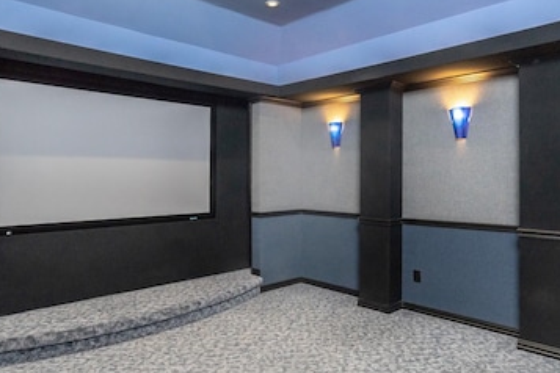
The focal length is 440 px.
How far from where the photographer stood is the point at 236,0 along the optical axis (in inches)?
164

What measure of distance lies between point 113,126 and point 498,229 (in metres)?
4.04

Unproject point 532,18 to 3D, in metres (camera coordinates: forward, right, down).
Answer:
(3.65, 2.12, -1.43)

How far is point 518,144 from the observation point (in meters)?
4.07

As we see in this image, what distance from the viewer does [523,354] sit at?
3.82 meters

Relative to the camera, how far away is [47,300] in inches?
169

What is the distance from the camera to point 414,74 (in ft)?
14.4

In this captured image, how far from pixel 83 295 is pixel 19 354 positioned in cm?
104

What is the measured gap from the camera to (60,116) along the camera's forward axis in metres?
4.28

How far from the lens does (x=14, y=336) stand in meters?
3.51

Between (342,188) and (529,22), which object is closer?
(529,22)

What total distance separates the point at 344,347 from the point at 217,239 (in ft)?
7.56

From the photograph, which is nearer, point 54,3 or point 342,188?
point 54,3

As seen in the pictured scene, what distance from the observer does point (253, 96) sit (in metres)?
5.57

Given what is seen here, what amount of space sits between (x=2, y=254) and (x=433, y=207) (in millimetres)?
4264

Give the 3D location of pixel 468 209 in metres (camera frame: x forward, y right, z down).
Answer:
(4.53, 1.89, 0.21)

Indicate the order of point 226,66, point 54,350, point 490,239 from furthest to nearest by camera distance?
point 226,66
point 490,239
point 54,350

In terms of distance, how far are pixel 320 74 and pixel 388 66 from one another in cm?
118

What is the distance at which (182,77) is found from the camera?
4722 millimetres

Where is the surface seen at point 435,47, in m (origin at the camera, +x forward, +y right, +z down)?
(4.30, 1.54, -1.39)

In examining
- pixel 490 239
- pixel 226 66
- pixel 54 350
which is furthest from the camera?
pixel 226 66

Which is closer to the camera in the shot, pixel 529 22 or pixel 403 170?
pixel 529 22

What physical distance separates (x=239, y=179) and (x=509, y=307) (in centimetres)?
332
